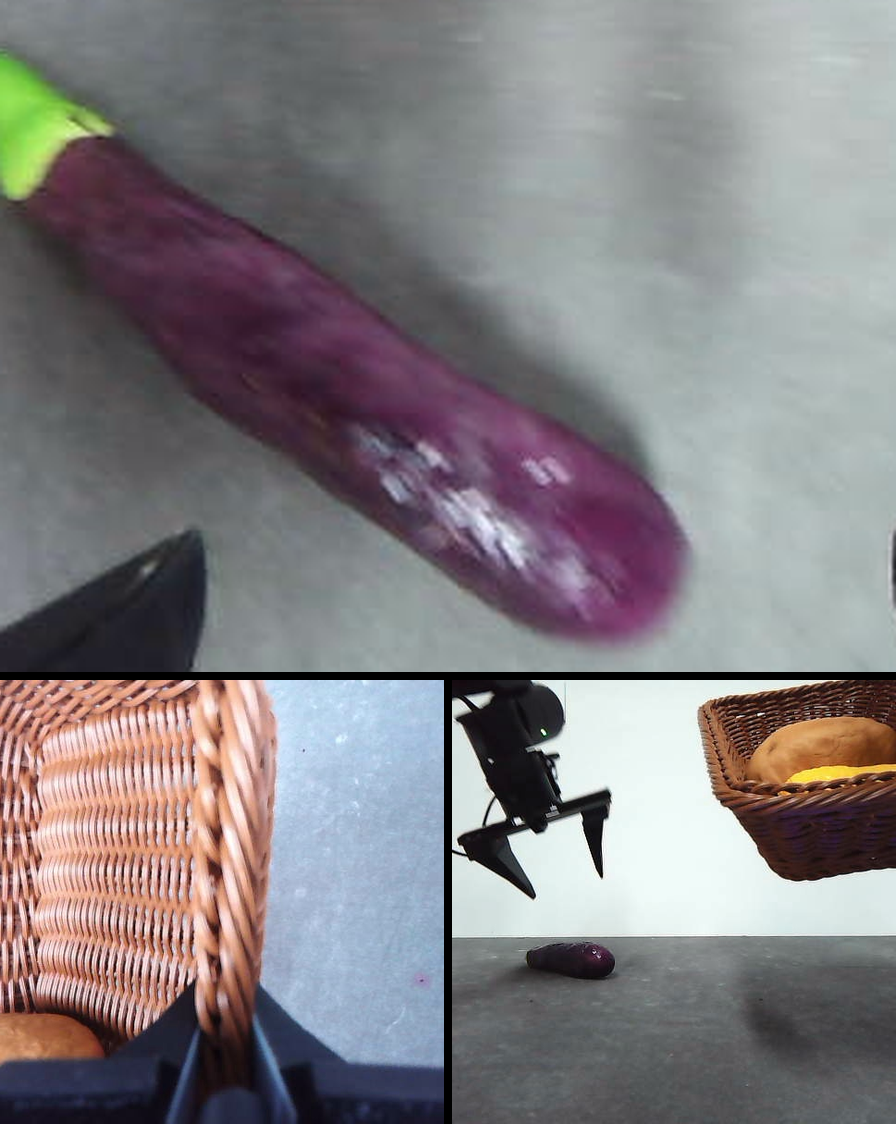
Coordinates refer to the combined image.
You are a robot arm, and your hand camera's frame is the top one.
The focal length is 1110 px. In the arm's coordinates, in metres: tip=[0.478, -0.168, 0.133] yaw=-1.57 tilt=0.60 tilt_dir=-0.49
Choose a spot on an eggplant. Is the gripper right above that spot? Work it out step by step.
Eggplant: pixel (343, 387)
Spot straight below the gripper: (425, 545)
Error right in the image ≈ -0.016 m
Error up in the image ≈ 0.030 m
Image right, in the arm's axes = (cos(yaw), sin(yaw)) = (cos(-1.57), sin(-1.57)) = (0.001, -1.000)
Image up, in the arm's axes = (-sin(yaw), cos(yaw)) = (1.000, 0.001)
Move = error right * image right + error up * image up = -0.016 * (0.001, -1.000) + 0.030 * (1.000, 0.001) = (0.030, 0.016) m
New position = tip + move = (0.478, -0.168) + (0.030, 0.016) = (0.508, -0.152) m
Distance to move = sqrt(0.030^2 + 0.016^2) = 0.034 m
Lined up (within 0.02 m)? 0.034 >= 0.02, so no
